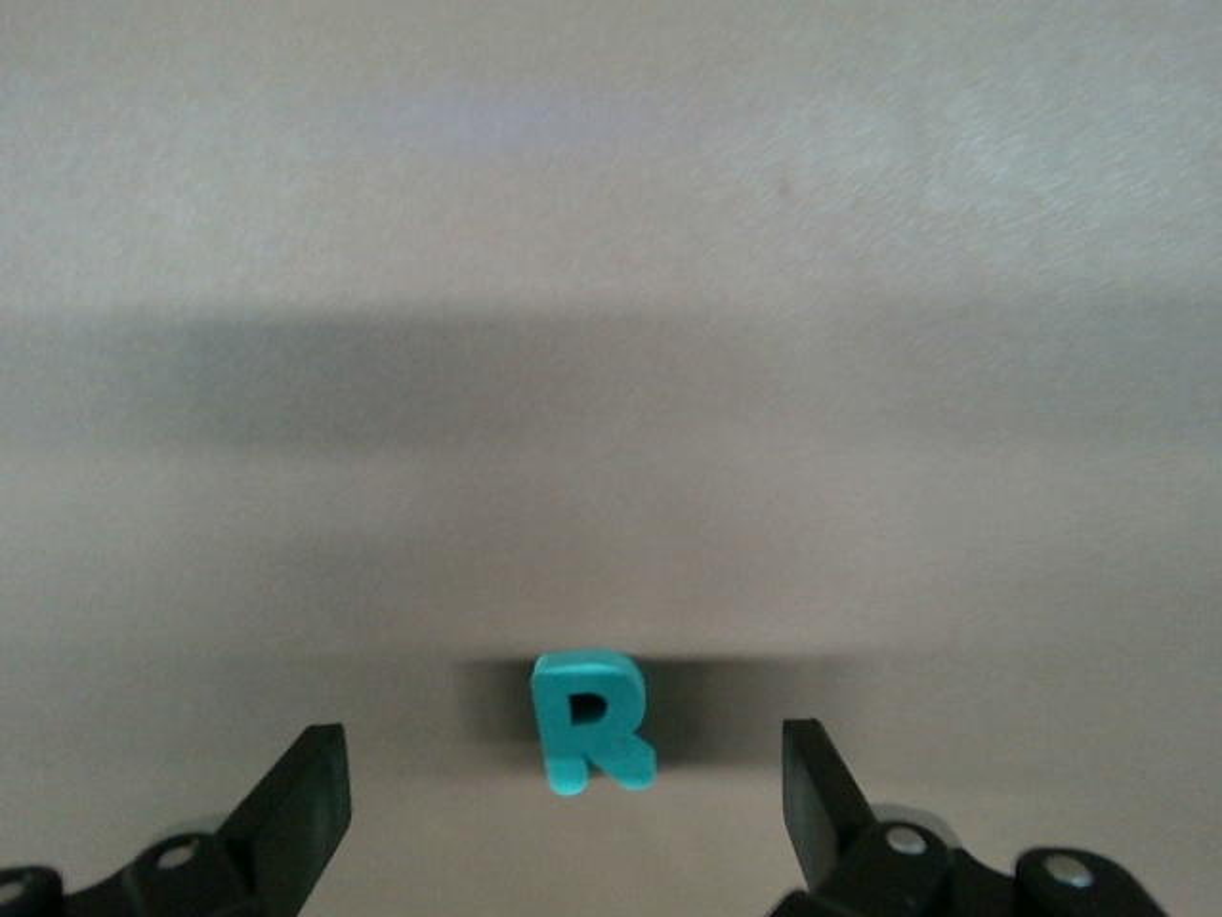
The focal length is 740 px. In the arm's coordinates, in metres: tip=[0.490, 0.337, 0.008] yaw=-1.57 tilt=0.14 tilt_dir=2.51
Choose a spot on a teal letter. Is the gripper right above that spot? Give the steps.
Teal letter: pixel (587, 692)
Where the gripper would land: (569, 716)
Gap right in the image ~ 0.003 m
Gap up in the image ~ 0.004 m
Image right, in the arm's axes = (cos(yaw), sin(yaw)) = (cos(-1.57), sin(-1.57)) = (0.001, -1.000)
Image up, in the arm's axes = (-sin(yaw), cos(yaw)) = (1.000, 0.001)
Move = gap right * image right + gap up * image up = 0.003 * (0.001, -1.000) + 0.004 * (1.000, 0.001) = (0.004, -0.003) m
New position = tip + move = (0.490, 0.337) + (0.004, -0.003) = (0.494, 0.334) m
Length of the move = sqrt(0.004**2 + (-0.003)**2) = 0.005 m
Lined up (within 0.02 m)? 0.005 < 0.02, so yes
